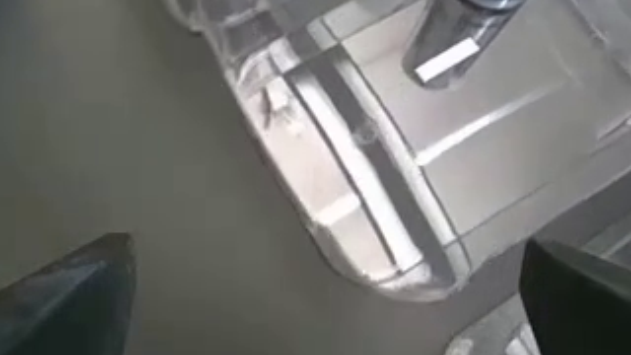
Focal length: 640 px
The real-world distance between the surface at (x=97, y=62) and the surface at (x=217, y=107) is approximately 7.6 centimetres.
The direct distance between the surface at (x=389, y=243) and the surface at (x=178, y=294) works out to 11.6 centimetres.
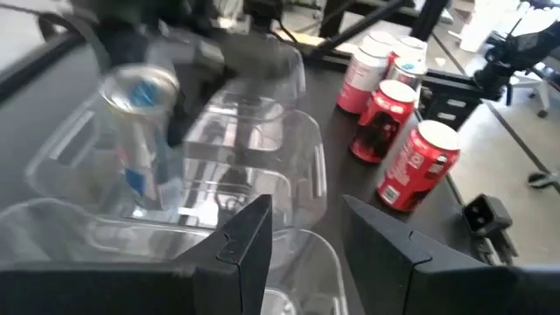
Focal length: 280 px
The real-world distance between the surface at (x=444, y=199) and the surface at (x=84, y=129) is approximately 48.4 centimetres.
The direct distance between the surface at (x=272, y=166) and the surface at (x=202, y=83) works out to 23.4 centimetres.
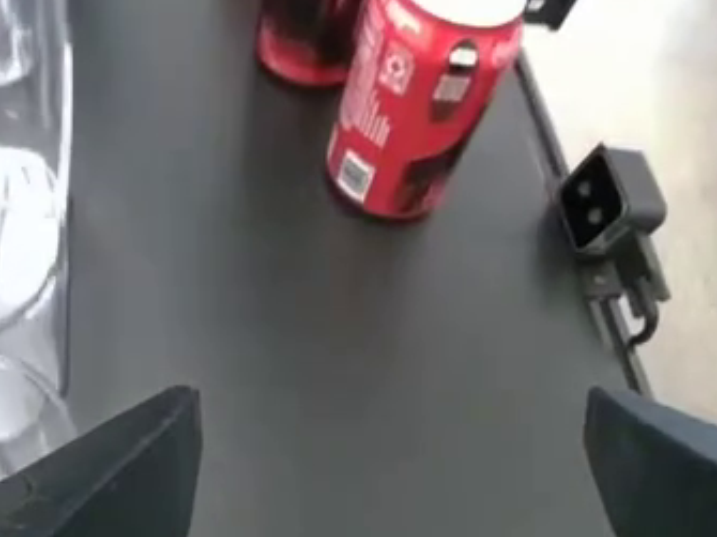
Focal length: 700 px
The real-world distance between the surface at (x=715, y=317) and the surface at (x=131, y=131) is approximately 131.0 centimetres.
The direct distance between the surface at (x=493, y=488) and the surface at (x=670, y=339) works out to 114.9 centimetres.
